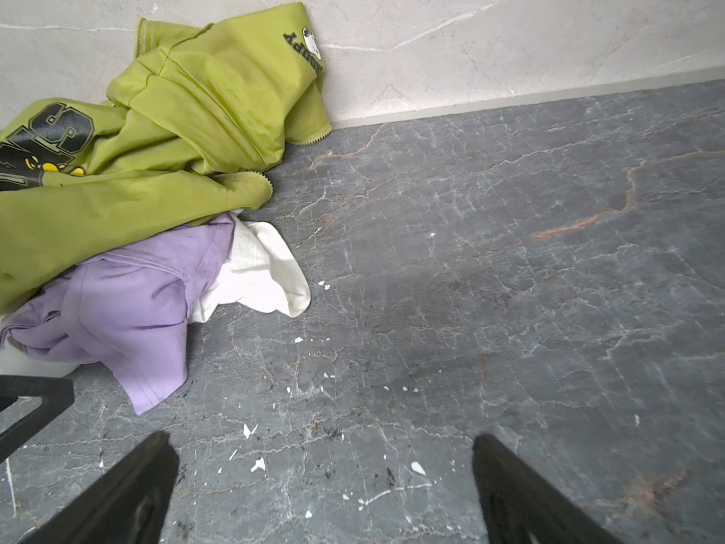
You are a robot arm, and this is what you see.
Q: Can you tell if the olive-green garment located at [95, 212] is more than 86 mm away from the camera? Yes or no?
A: yes
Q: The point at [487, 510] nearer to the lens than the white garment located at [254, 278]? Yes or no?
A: yes
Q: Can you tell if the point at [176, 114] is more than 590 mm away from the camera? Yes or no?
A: no
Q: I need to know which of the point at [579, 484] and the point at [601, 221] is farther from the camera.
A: the point at [601, 221]
